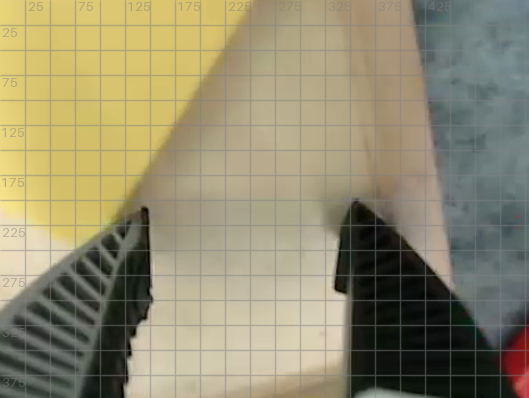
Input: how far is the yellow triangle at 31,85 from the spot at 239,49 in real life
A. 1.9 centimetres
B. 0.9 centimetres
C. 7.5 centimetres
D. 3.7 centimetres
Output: D. 3.7 centimetres
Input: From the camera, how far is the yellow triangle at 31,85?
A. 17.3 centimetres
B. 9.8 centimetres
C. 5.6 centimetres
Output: B. 9.8 centimetres
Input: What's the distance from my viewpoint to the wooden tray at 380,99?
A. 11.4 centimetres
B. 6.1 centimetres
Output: A. 11.4 centimetres
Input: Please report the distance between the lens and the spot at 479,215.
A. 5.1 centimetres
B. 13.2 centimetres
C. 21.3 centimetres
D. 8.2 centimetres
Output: B. 13.2 centimetres
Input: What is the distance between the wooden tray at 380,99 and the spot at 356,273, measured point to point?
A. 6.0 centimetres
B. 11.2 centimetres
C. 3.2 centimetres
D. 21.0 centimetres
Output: C. 3.2 centimetres
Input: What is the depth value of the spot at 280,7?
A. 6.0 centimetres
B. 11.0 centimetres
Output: B. 11.0 centimetres
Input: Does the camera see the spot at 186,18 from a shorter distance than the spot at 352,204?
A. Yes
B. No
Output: A. Yes
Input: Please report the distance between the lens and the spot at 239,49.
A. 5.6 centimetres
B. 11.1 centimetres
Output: B. 11.1 centimetres
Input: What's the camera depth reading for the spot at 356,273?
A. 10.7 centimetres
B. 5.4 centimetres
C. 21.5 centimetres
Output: A. 10.7 centimetres
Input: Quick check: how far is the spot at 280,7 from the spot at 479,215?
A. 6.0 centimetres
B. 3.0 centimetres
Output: A. 6.0 centimetres
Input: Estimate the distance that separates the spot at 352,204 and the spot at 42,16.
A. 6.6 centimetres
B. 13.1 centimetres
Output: A. 6.6 centimetres
